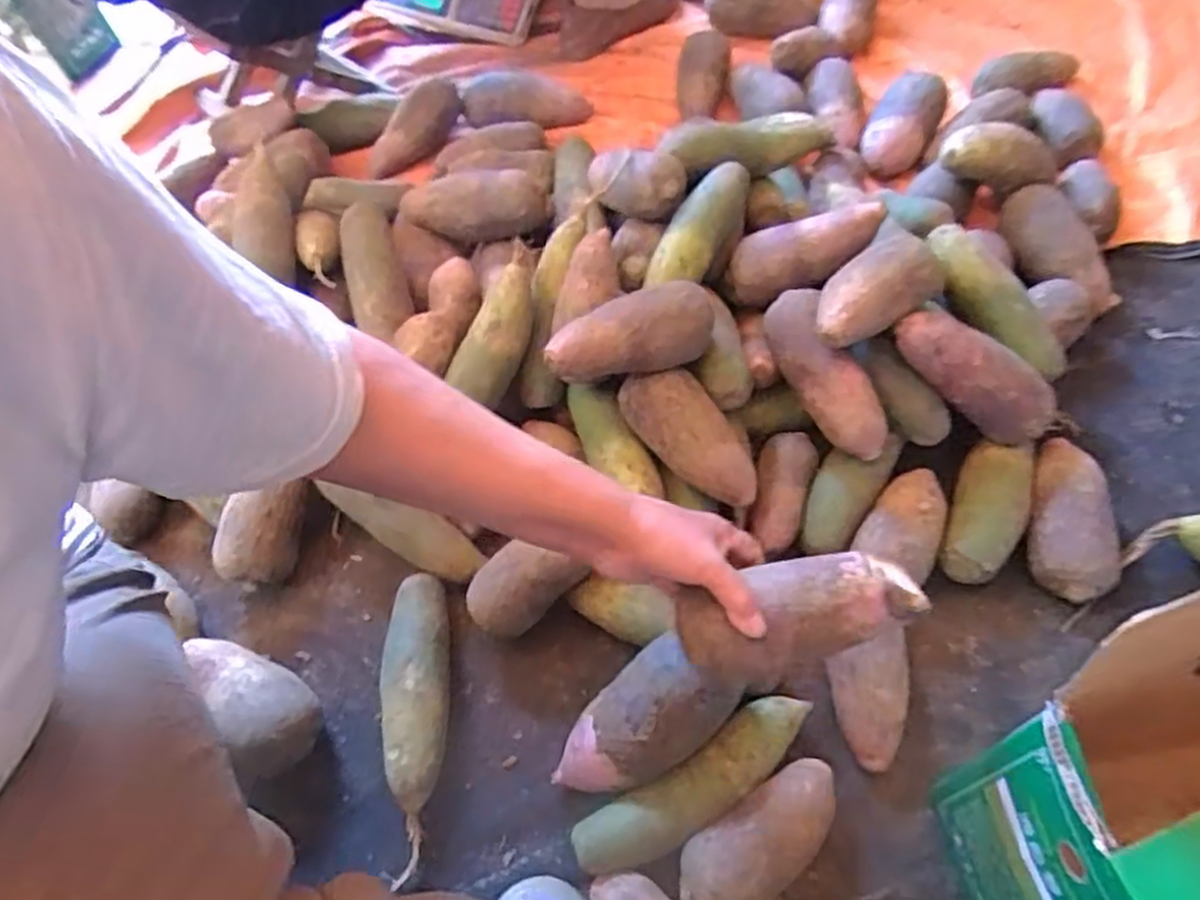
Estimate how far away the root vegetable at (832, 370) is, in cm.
71.5
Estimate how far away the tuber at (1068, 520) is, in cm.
70.3
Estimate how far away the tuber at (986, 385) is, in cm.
70.4
